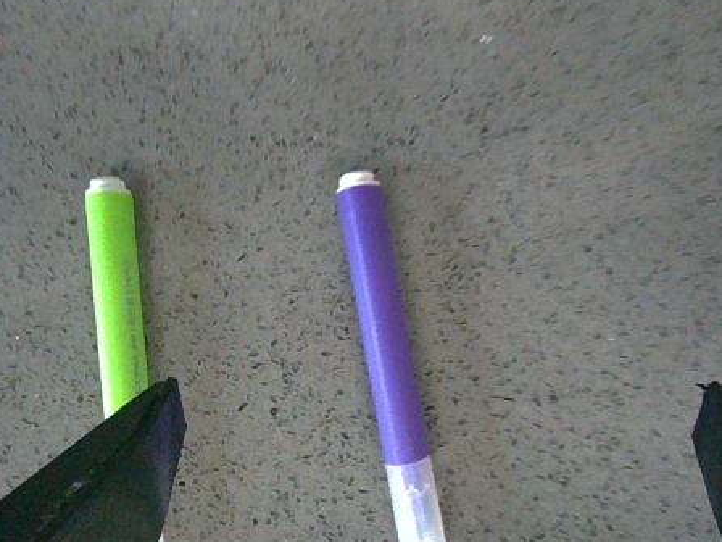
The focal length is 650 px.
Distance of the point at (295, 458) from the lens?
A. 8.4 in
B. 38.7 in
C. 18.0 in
A
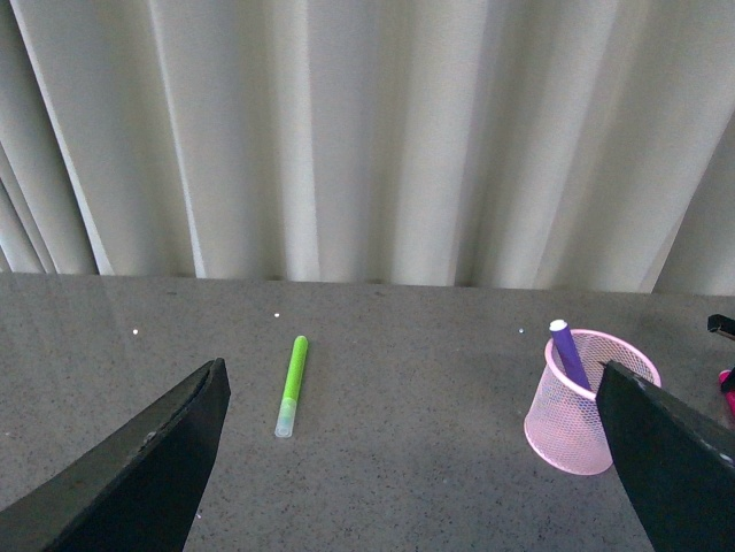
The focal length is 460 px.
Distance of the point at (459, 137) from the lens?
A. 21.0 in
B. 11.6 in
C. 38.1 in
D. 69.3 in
A
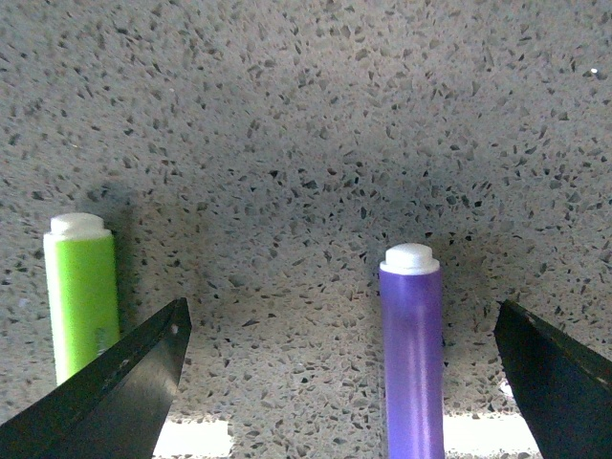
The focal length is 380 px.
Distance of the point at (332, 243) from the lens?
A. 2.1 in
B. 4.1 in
B
